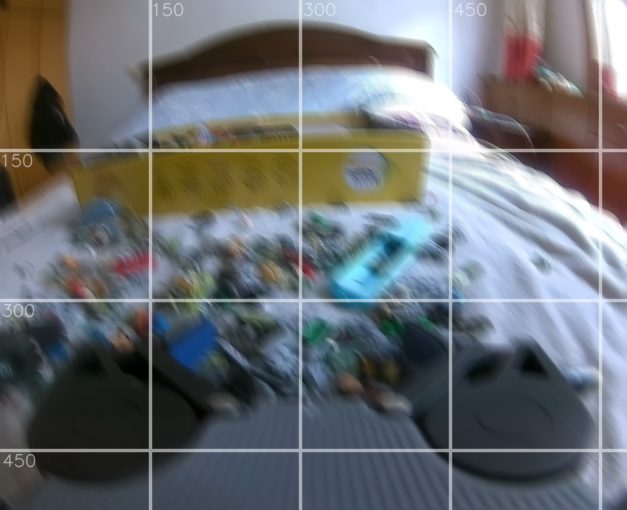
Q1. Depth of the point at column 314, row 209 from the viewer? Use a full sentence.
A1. The camera depth at the point at column 314, row 209 is 36.7 cm.

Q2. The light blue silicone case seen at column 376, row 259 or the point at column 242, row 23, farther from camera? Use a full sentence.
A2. Looking at the light blue silicone case seen at column 376, row 259 and the point at column 242, row 23, the one further back is the point at column 242, row 23.

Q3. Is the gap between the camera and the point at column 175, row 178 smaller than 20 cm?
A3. no

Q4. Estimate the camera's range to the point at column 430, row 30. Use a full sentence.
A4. In camera coordinates, the point at column 430, row 30 has a depth of 155.7 cm.

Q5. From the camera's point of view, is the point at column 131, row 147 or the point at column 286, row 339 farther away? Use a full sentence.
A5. Of the point at column 286, row 339 and the point at column 131, row 147, the one sitting further away is the point at column 131, row 147.

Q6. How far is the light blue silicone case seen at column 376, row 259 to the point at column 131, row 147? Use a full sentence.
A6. The light blue silicone case seen at column 376, row 259 and the point at column 131, row 147 are 53.2 cm apart.

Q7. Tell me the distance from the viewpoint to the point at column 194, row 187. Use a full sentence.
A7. The distance between the lens and the point at column 194, row 187 is 34.3 cm.

